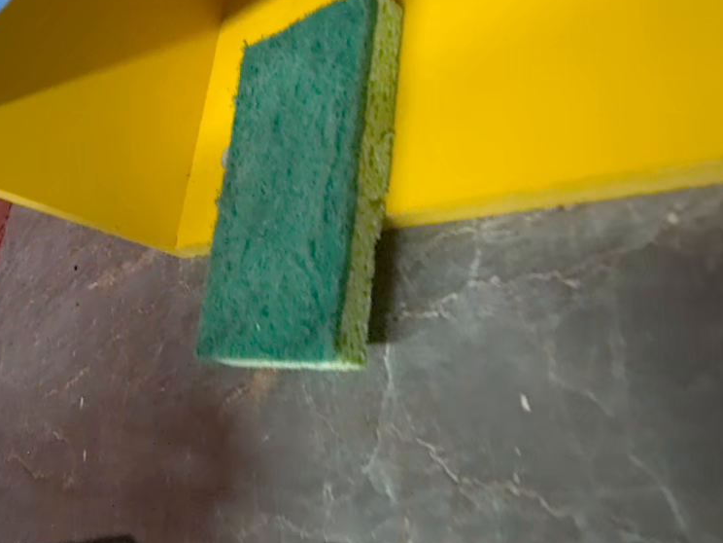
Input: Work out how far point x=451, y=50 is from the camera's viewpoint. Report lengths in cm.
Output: 20.1
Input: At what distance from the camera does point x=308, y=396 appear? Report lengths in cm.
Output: 22.9
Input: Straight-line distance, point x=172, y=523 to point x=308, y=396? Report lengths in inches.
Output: 3.4
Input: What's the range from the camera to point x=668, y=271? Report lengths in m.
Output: 0.155
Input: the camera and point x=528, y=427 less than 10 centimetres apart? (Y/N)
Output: N
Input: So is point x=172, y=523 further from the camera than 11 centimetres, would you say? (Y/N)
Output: Y
